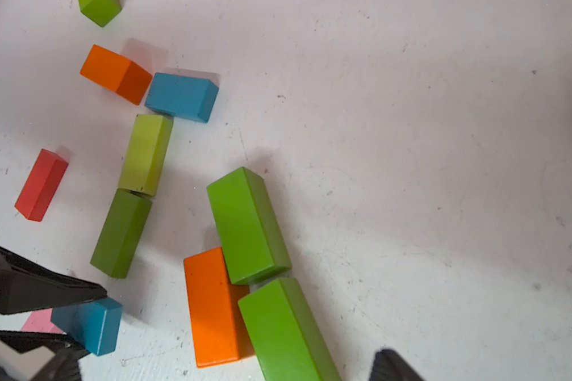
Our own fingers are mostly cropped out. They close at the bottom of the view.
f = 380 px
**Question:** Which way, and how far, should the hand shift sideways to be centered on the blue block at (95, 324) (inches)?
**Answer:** 3.7 inches to the left, roughly.

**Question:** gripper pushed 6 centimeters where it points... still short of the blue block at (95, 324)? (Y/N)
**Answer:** Y

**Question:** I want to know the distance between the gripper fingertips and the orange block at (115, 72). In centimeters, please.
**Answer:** Roughly 28.0 centimeters.

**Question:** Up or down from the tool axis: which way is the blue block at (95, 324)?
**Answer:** It's down in the gripper's frame.

